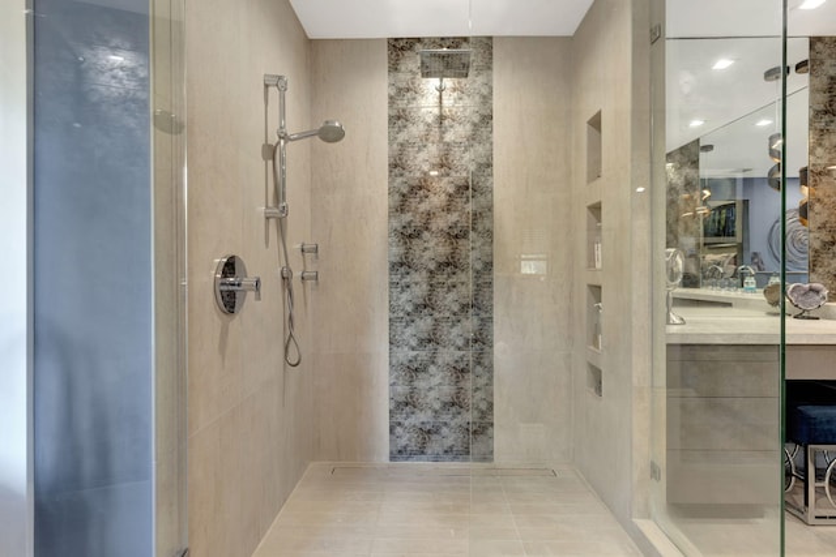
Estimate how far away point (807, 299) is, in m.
2.375
